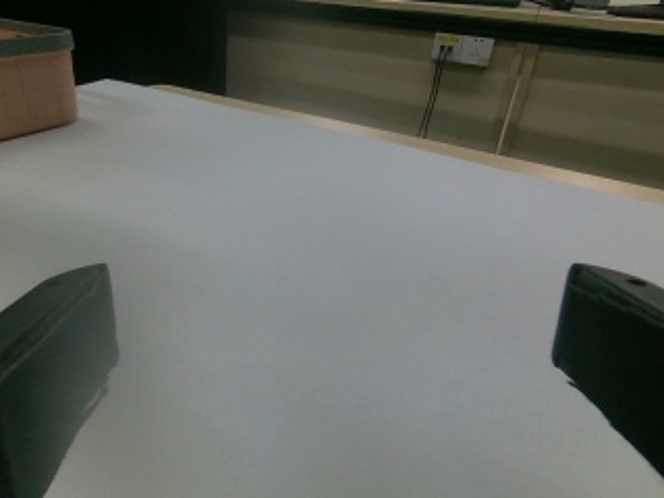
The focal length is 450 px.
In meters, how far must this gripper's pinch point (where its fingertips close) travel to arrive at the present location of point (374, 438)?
0.092

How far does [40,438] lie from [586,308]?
0.098 metres

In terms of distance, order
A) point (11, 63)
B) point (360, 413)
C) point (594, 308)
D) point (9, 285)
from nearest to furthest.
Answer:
point (594, 308) → point (360, 413) → point (9, 285) → point (11, 63)

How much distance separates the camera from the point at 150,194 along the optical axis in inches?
13.14

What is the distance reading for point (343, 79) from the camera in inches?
61.85

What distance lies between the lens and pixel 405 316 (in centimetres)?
24.2

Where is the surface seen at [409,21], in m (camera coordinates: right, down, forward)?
(0.180, -0.534, 1.075)

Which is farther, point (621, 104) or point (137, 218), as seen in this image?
point (621, 104)

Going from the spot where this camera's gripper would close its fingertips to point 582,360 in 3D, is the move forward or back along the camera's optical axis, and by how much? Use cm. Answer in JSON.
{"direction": "back", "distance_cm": 2.1}

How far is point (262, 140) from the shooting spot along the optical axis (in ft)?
1.508

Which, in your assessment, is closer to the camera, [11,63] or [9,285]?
[9,285]

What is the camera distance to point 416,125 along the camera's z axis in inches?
61.10

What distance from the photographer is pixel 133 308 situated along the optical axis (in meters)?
0.223

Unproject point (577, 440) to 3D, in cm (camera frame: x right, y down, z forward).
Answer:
(9.7, 7.6, 18.7)

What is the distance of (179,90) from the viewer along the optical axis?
679 millimetres

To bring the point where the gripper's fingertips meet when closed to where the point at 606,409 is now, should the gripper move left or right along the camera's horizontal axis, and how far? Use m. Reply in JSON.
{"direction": "right", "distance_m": 0.052}

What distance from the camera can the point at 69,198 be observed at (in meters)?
0.317

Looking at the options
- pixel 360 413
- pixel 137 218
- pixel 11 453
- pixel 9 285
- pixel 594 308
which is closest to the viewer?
pixel 11 453

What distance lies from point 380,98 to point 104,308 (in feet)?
5.166

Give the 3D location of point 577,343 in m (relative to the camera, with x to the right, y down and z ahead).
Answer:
(0.048, 0.019, 0.093)

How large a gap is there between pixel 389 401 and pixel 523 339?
87 millimetres

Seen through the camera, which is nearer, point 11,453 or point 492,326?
point 11,453

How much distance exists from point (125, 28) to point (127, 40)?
29mm

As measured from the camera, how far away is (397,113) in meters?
1.555

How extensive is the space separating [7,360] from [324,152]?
0.406 m

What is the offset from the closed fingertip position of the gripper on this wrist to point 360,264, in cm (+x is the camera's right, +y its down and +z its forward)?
(1.8, 0.1, 16.8)

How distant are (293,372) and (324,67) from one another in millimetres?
1540
